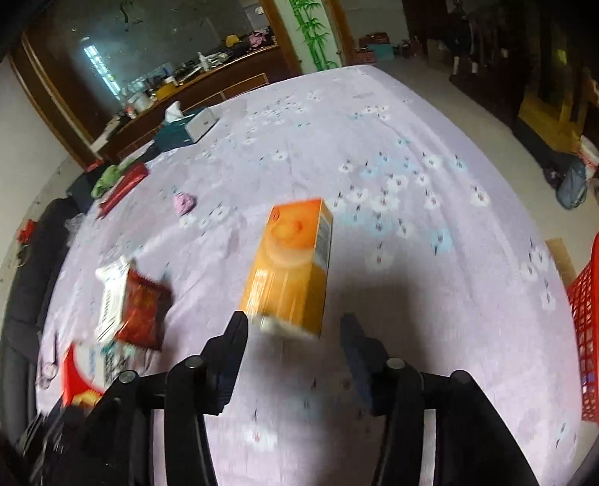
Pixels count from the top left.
Q1. which of point (180, 357) and point (121, 130) does the camera see from farther away
a: point (121, 130)
b: point (180, 357)
A1. a

Q2. Which is the more distant of the orange box at (290, 260) and point (465, 98)?
a: the orange box at (290, 260)
b: point (465, 98)
A2. b

Q3. How far is point (244, 232) from where the picture was taken?
a: 38.5cm
b: 22.7cm
A3. b

Q4. What's the depth of point (314, 214) in this frame?
a: 38.0cm
b: 174.0cm
c: 81.3cm
d: 17.8cm
A4. d

Q5. what depth is point (435, 210) at
a: 28.5cm
b: 17.5cm
A5. b

Q6. what depth is point (445, 238) at
a: 15.8cm
b: 7.7cm
A6. a

